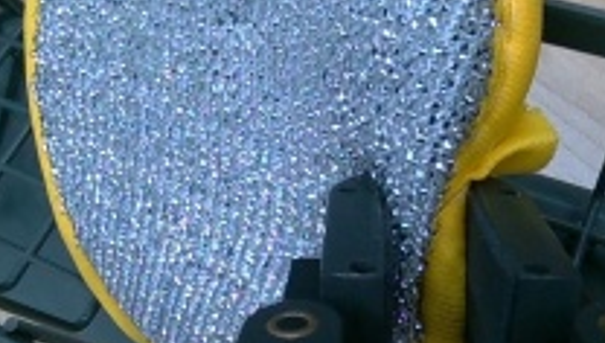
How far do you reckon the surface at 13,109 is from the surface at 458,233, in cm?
About 18.7 cm apart.
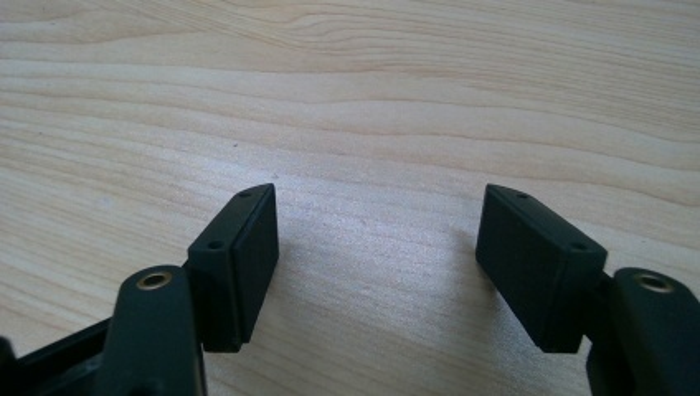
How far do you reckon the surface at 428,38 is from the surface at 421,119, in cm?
About 4.6 cm apart.
